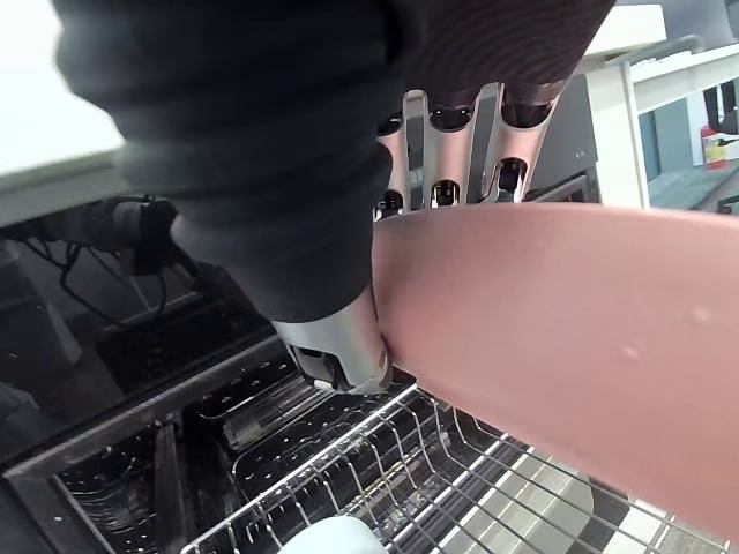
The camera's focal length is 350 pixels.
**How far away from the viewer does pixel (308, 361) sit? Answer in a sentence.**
The camera is 89 mm from pixel (308, 361).

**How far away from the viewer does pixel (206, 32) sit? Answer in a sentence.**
The camera is 35 mm from pixel (206, 32).

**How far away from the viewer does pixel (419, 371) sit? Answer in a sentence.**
The camera is 98 mm from pixel (419, 371).

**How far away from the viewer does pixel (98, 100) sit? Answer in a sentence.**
The camera is 37 mm from pixel (98, 100).

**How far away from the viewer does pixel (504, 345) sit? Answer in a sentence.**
The camera is 76 mm from pixel (504, 345).

